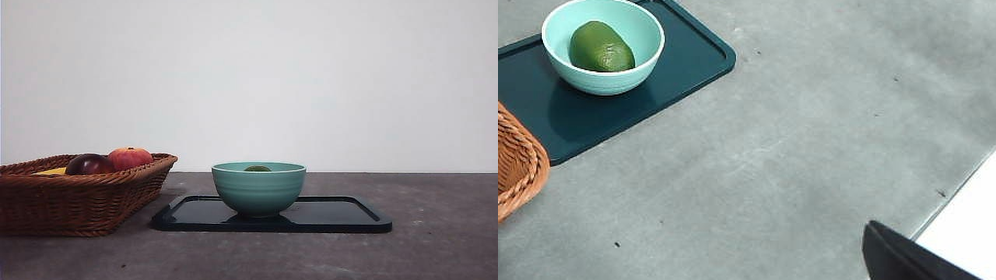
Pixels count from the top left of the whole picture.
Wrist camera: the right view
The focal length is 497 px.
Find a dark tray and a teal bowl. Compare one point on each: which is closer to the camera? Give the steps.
Dark tray: pixel (685, 56), depth ≈ 58.1 cm
Teal bowl: pixel (593, 81), depth ≈ 48.3 cm
Comparison: 48.3 < 58.1
Closer: teal bowl
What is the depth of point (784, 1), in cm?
68.4
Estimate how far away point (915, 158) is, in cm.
52.0
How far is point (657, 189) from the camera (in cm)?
45.5
